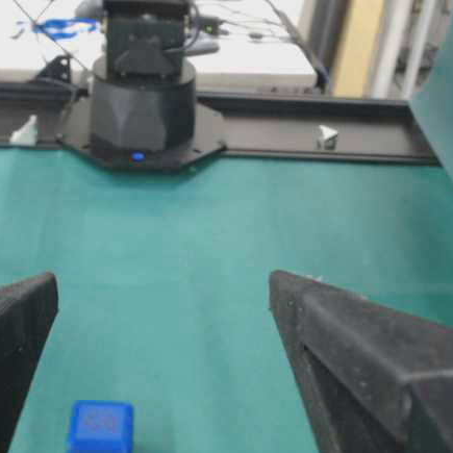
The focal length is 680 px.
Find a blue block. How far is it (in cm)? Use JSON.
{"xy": [99, 443], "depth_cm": 41.6}
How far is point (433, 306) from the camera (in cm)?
59.2
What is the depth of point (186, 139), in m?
0.754
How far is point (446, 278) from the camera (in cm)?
62.6
